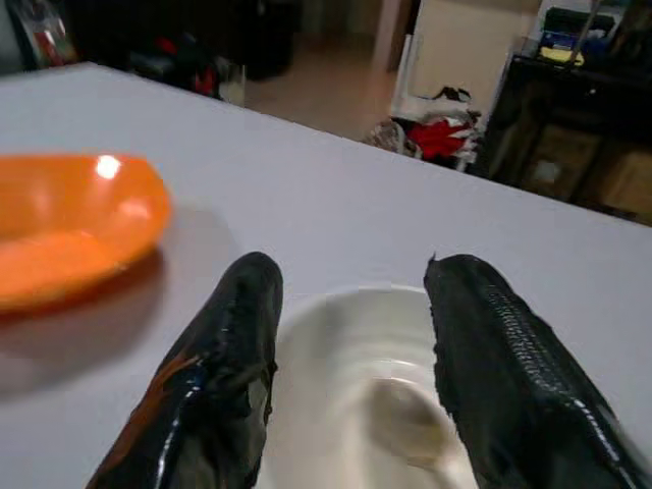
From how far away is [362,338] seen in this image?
0.806 ft

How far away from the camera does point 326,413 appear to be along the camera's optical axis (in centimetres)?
22.2

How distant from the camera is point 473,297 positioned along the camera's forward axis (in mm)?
75

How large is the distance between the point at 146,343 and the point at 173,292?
0.159 feet

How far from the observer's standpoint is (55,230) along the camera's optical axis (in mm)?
336

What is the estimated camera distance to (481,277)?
0.08 metres

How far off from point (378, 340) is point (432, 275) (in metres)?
0.16

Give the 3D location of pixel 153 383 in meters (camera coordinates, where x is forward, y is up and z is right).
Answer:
(0.063, -0.022, -0.027)

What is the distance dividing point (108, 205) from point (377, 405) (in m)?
0.26

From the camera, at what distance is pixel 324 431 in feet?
0.70

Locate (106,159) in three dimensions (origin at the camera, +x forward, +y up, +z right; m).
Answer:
(0.352, 0.069, -0.189)

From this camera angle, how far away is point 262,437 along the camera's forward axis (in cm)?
7.6

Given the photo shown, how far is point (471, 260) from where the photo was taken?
9.1 centimetres

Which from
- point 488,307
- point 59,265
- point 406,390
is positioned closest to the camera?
point 488,307

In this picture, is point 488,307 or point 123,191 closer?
point 488,307

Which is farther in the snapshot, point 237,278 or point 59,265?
point 59,265

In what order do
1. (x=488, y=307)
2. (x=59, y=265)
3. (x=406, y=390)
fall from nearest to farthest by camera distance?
1. (x=488, y=307)
2. (x=406, y=390)
3. (x=59, y=265)

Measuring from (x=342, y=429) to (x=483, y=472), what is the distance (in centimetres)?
16.5

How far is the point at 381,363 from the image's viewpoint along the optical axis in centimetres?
24.7

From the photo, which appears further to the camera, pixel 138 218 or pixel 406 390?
pixel 138 218

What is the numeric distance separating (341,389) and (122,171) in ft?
0.84

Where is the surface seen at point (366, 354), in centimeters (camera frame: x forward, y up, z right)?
(24.6, -6.7, 2.3)

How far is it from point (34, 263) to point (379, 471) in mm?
284
